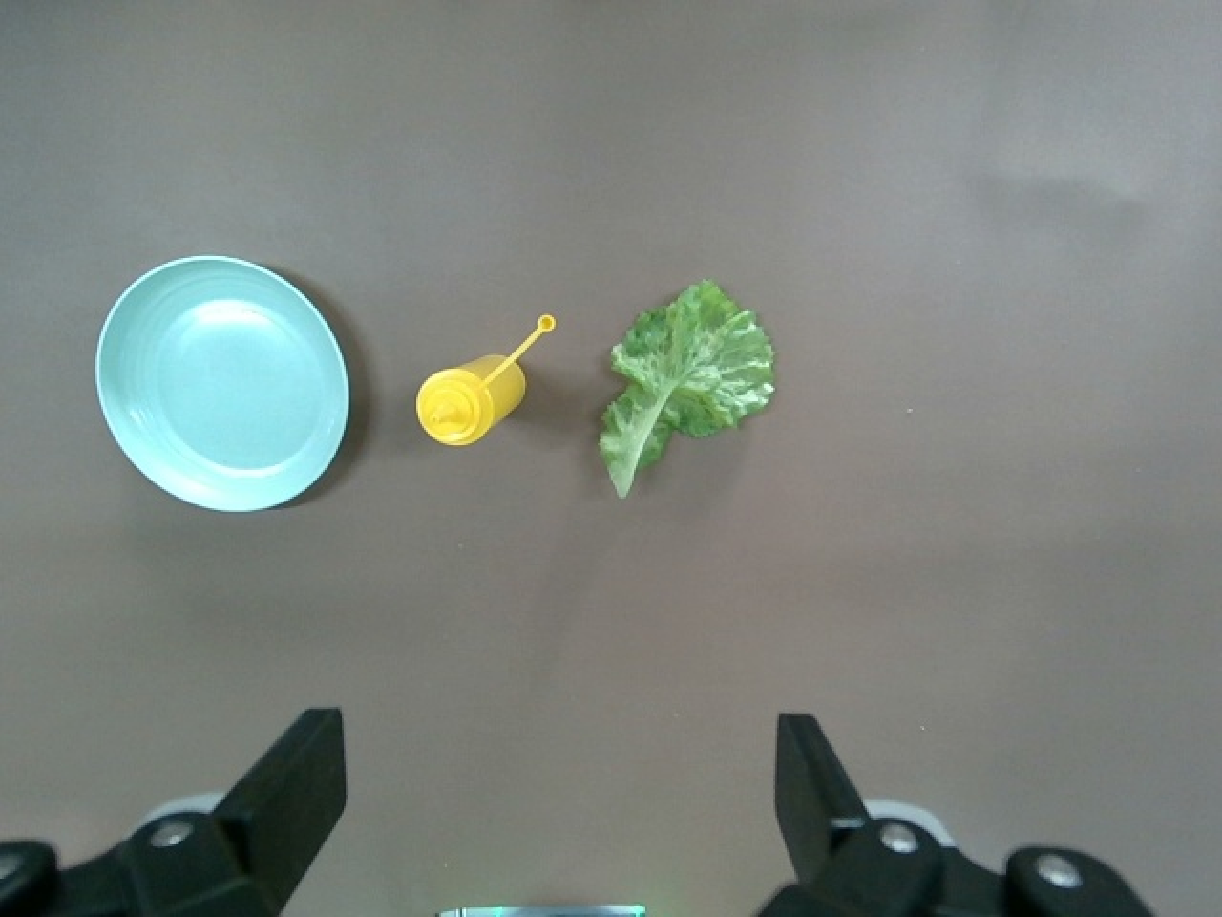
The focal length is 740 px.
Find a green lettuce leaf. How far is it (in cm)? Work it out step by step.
Pixel: (694, 358)
Opposite edges: (604, 423), (759, 326)
Apparent size = sqrt((759 - 604)**2 + (423 - 326)**2) = 183 px
Physical size ~ 14.1 cm
Depth = focal length * physical size / apparent size = 740 * 14.1 / 183 = 57.0 cm
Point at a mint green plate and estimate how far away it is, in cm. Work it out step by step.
Pixel: (222, 381)
Opposite edges: (127, 288), (316, 477)
Apparent size = sqrt((316 - 127)**2 + (477 - 288)**2) = 267 px
Physical size ~ 19.9 cm
Depth = focal length * physical size / apparent size = 740 * 19.9 / 267 = 55.2 cm
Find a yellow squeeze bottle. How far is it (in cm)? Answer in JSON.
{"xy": [464, 400], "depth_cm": 44.1}
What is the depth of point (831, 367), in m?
0.581
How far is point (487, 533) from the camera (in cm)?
61.6
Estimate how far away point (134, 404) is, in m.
0.586
